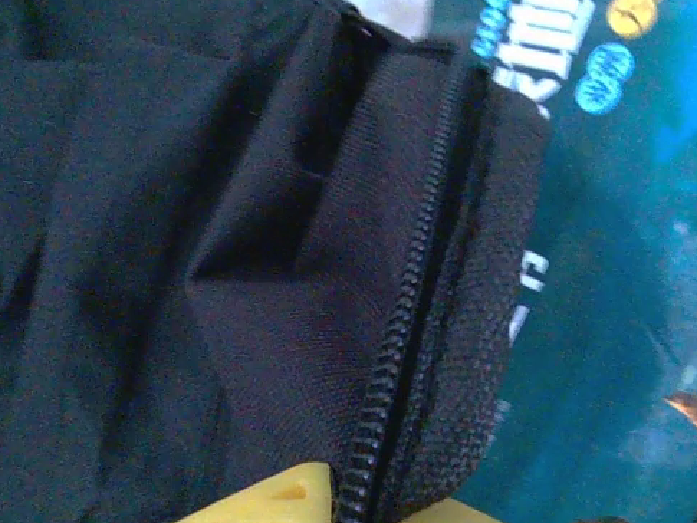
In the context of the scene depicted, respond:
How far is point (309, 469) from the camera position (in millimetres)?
86

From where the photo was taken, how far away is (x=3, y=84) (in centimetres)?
25.6

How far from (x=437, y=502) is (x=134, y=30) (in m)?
0.250

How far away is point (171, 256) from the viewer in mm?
233

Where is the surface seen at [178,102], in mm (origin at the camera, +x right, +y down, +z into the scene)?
(-70, -65, 234)

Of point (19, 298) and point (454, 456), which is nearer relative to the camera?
point (454, 456)

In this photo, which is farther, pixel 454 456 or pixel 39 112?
pixel 39 112

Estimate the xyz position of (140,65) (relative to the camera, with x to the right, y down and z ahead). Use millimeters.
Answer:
(-89, -84, 243)

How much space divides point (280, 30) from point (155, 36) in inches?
2.27

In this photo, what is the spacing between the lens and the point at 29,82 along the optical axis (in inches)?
9.99

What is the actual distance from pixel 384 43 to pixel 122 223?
0.131 m

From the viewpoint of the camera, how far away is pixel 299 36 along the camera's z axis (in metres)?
0.238

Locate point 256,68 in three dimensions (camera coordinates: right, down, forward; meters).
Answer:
(-0.038, -0.080, 0.238)

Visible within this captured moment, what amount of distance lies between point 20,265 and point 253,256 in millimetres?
113

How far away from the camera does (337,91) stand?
0.234 meters

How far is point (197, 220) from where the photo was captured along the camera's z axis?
232mm

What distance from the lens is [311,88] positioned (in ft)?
0.742

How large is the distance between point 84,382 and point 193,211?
0.271 feet

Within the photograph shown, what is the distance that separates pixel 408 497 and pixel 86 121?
22.7 centimetres

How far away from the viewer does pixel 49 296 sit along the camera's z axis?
0.229 m

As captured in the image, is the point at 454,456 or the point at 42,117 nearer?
the point at 454,456
